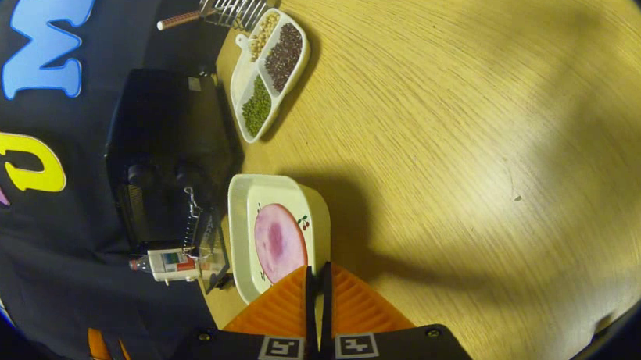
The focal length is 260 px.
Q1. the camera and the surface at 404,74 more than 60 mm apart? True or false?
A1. True

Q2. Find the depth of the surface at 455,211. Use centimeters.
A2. 12.2

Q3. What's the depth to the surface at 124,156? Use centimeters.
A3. 22.9

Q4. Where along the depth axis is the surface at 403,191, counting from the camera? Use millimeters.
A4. 148

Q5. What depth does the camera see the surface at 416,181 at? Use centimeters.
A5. 14.1

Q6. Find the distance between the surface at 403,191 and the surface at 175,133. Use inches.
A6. 11.5

